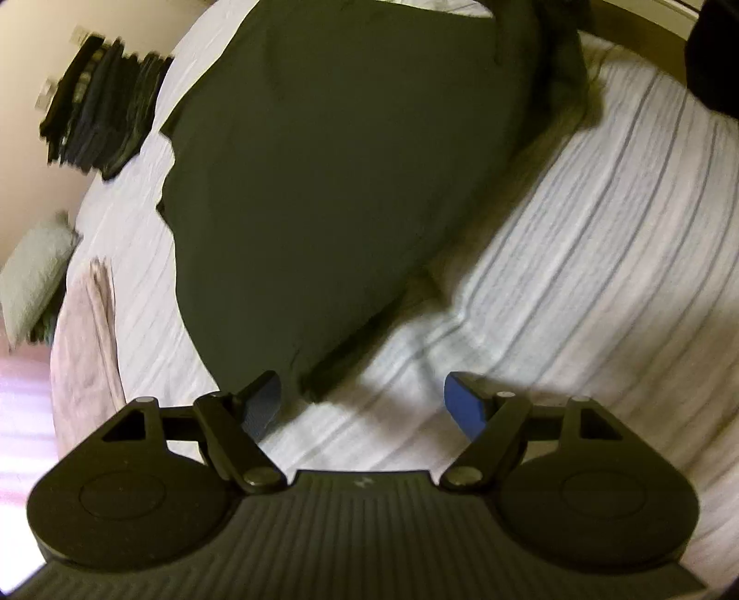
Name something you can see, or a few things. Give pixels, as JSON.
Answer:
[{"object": "striped bedsheet", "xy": [601, 259]}, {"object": "dark garment", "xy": [342, 176]}]

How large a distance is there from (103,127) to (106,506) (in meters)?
0.892

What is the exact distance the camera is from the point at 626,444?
0.059m

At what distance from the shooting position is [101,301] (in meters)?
0.536

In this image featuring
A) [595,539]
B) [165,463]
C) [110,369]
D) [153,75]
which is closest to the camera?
[595,539]

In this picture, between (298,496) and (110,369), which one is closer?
(298,496)

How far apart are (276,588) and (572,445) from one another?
6.7cm

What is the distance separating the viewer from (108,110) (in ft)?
1.872

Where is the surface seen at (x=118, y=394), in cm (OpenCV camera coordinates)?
(-41.8, 15.4, 45.6)

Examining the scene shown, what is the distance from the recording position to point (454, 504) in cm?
5.2

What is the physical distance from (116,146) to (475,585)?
966 millimetres

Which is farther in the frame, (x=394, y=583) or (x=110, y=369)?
(x=110, y=369)

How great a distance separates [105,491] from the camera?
0.045m

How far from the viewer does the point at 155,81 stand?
66.4cm

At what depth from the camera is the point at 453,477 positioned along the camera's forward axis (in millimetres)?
60

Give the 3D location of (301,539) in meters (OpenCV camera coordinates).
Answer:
(-0.011, 0.037, 0.045)

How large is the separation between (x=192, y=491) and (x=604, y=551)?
7.3 cm

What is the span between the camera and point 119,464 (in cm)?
5.3
